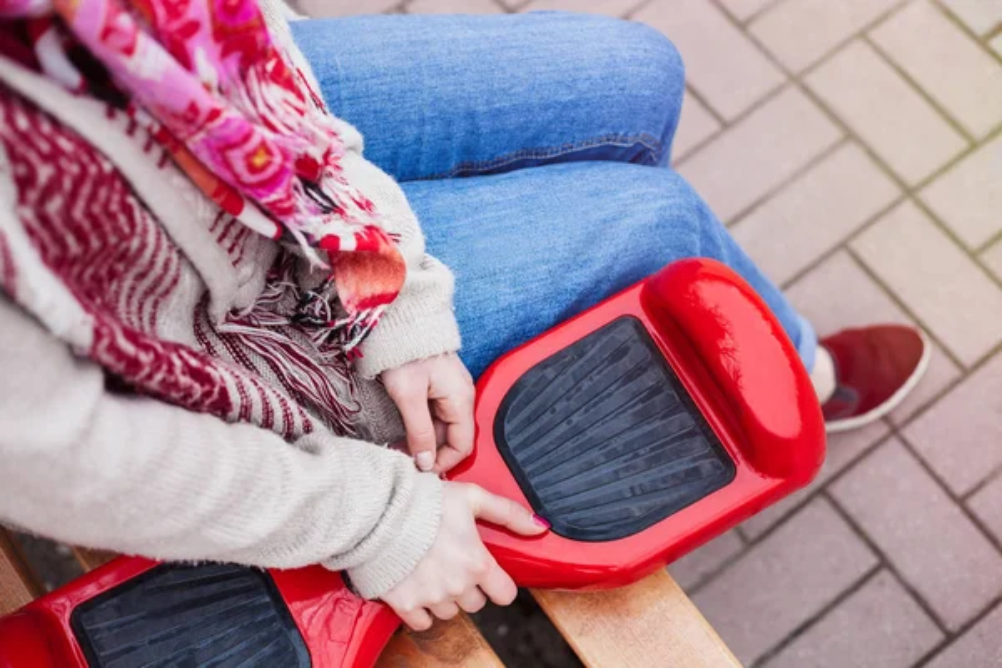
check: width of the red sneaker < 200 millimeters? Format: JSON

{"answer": true}

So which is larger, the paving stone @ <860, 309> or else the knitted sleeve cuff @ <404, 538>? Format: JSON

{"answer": "paving stone"}

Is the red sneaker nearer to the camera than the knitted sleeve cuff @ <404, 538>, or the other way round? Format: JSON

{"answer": "knitted sleeve cuff"}

